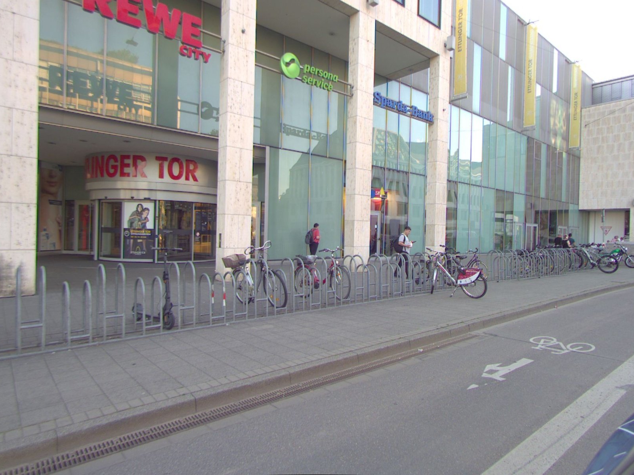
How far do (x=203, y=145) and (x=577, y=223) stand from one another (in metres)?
38.1

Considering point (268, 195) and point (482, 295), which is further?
point (268, 195)

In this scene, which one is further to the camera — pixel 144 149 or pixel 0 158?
pixel 144 149

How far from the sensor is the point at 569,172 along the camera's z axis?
39.9 m

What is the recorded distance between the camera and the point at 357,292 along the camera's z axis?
973cm

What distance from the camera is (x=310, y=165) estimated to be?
55.3 ft

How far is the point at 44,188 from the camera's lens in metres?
18.0

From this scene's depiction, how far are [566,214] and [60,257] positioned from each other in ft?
129

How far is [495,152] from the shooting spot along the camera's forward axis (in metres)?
27.5

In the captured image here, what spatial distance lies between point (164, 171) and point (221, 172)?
5.15m

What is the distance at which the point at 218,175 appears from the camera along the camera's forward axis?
11.0m

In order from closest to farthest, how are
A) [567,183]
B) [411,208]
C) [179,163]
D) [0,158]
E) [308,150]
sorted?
[0,158] < [179,163] < [308,150] < [411,208] < [567,183]

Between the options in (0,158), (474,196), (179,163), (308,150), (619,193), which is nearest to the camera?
(0,158)

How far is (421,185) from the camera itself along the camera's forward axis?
72.4ft

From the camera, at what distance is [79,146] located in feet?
47.1

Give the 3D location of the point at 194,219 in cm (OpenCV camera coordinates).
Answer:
(-505, -73, 1618)

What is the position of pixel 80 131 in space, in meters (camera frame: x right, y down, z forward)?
(-7.37, -3.17, 12.17)

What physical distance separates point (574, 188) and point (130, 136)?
4176 centimetres

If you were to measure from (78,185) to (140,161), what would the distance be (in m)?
6.36

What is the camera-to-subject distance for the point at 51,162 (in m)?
18.3

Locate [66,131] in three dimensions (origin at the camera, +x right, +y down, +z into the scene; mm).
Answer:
(-7811, -3189, 12190)

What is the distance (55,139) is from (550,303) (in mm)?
15540

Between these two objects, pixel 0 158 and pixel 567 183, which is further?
pixel 567 183
